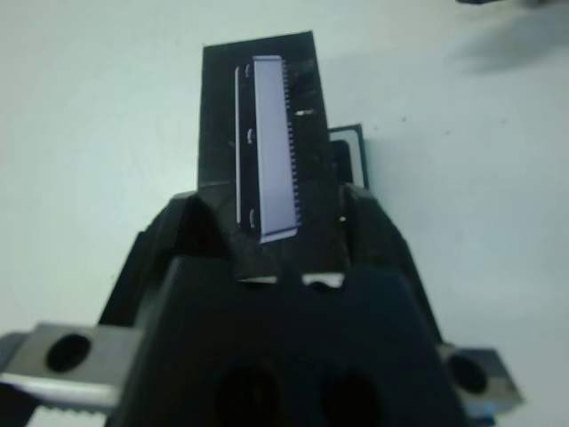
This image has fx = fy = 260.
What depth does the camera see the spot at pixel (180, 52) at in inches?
11.0 in
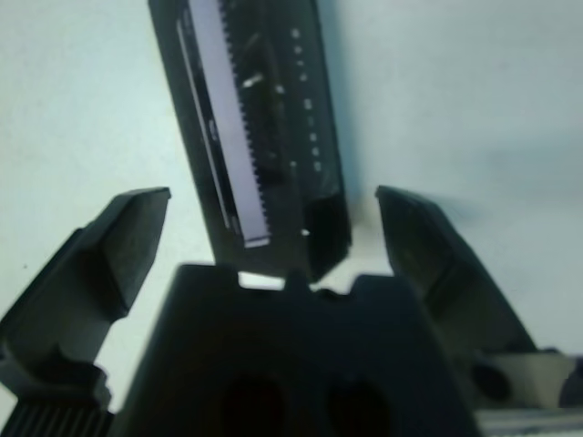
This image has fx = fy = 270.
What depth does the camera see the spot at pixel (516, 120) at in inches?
3.9 in
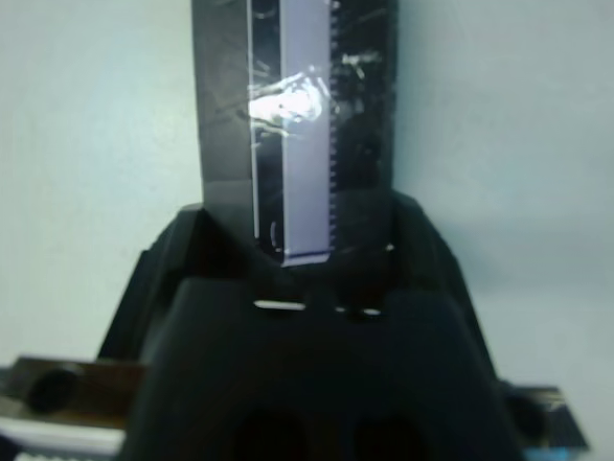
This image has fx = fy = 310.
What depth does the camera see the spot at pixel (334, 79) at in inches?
3.4 in
